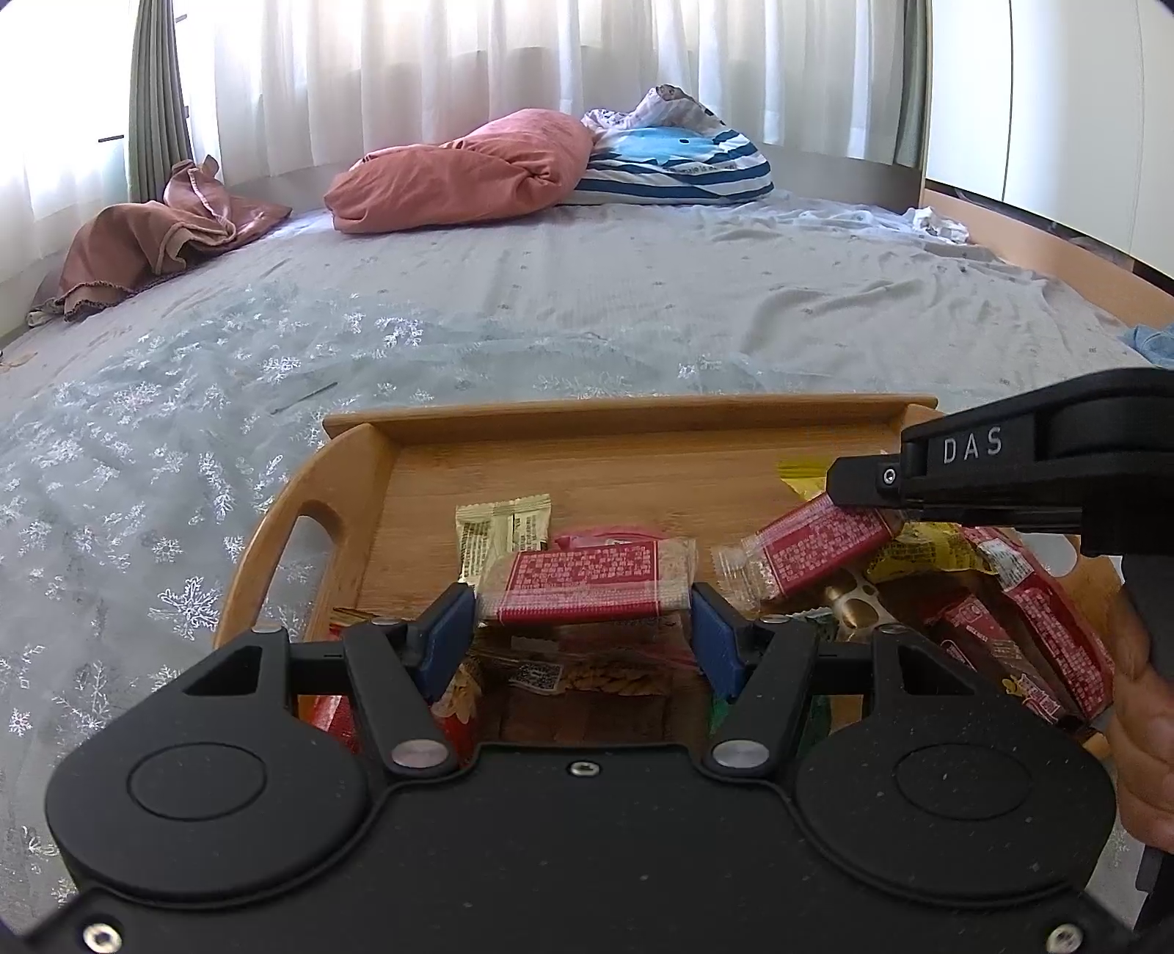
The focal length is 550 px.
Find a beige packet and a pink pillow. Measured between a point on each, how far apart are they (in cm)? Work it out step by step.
Beige packet: at (503, 533), depth: about 23.4 cm
Pink pillow: at (470, 177), depth: about 86.1 cm
Offset in the image plane: about 56.1 cm
Depth offset = 86.1 - 23.4 = 62.7 cm
Distance = sqrt(offset in the image plane^2 + depth offset^2) = sqrt(56.1^2 + 62.7^2) = 84.1 cm
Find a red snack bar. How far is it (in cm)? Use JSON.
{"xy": [588, 580], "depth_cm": 15.7}
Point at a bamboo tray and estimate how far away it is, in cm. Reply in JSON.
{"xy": [632, 415], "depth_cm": 29.6}
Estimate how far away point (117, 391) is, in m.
0.372
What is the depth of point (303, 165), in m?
1.268
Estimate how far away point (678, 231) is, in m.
0.840
